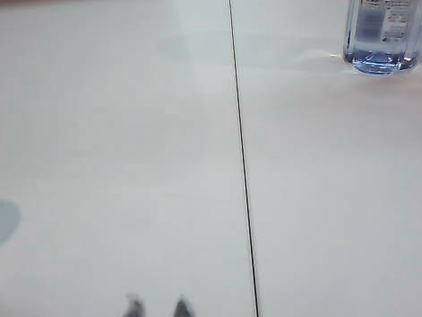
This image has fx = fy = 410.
### Give me the range from the camera to the spot at pixel x=412, y=307. (Unit: m)
0.200 m

### How far are the spot at pixel x=220, y=27 and the spot at pixel x=199, y=169 from each other, in m?
0.224 m

### the spot at pixel x=199, y=169 further from lens than the spot at pixel x=247, y=38
Return a boolean.
False

### Which is closest to the camera between the spot at pixel x=146, y=113 and the spot at pixel x=220, y=27?
The spot at pixel x=146, y=113

### How long would a straight line from the spot at pixel x=247, y=38 to the spot at pixel x=193, y=186 be, in m?
0.211 m

### From the camera, how far is the spot at pixel x=193, y=186, in m?
0.272 m

